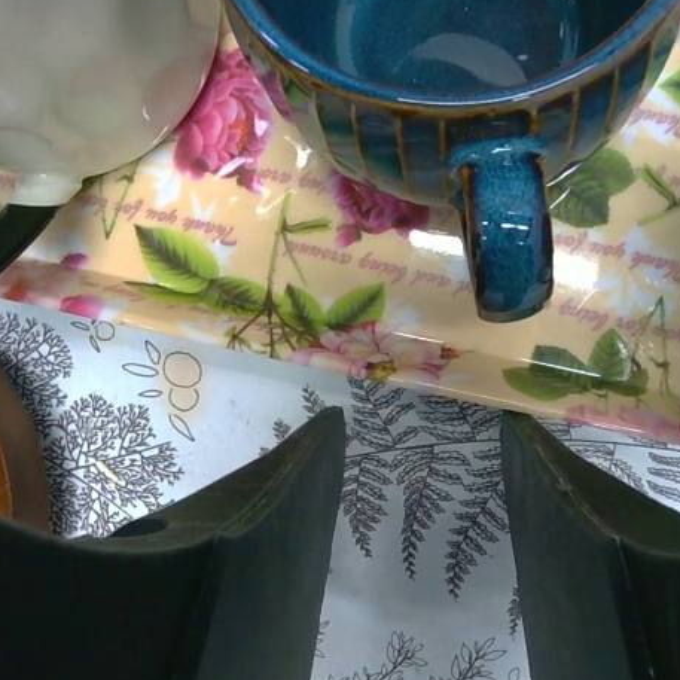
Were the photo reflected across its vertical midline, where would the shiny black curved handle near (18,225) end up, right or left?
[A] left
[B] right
B
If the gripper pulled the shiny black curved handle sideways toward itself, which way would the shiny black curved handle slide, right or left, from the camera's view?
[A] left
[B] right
B
